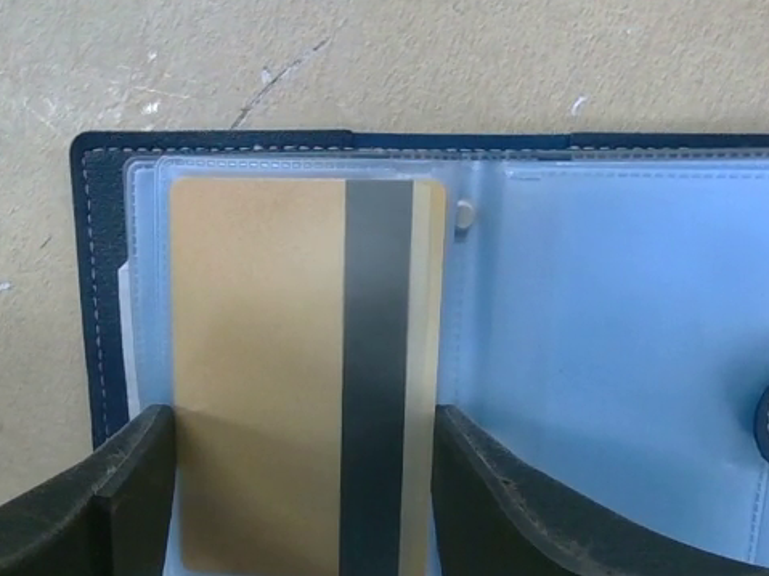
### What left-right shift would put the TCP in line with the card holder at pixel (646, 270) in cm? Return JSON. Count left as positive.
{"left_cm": -7.0}

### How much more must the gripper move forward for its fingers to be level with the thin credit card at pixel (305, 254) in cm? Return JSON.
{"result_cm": 1.7}

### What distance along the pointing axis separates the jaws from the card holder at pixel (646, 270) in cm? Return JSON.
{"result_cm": 2.0}

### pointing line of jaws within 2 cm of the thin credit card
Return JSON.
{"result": false}

